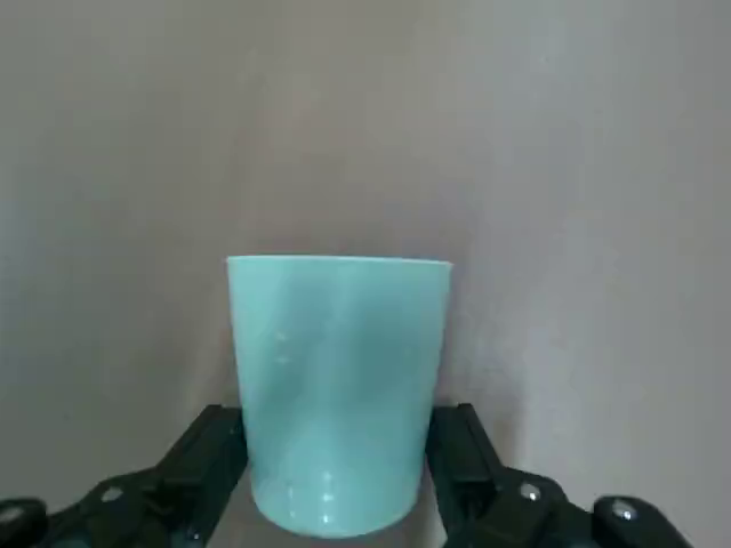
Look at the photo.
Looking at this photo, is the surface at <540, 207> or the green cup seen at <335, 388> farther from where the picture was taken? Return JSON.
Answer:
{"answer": "surface at <540, 207>"}
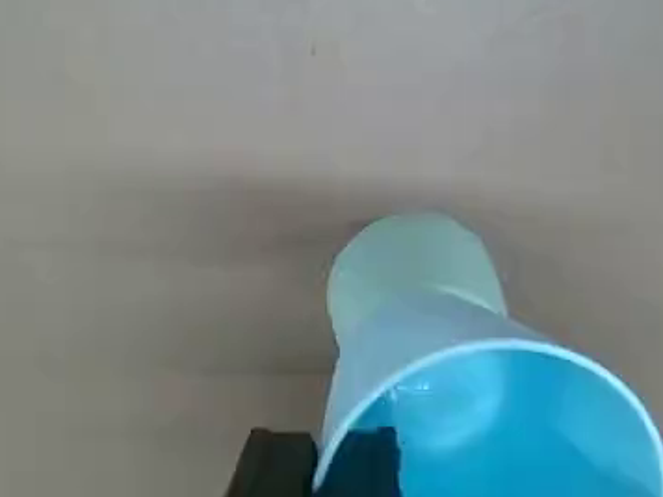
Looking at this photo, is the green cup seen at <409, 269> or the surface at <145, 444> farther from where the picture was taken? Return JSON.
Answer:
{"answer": "surface at <145, 444>"}
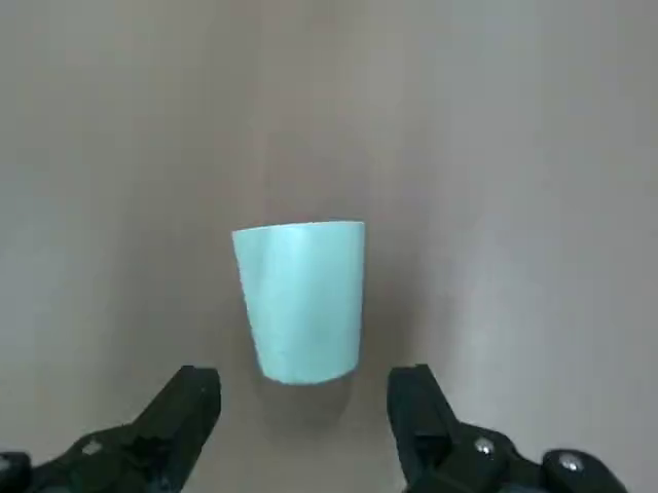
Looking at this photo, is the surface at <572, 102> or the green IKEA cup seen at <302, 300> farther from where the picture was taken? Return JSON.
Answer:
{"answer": "surface at <572, 102>"}
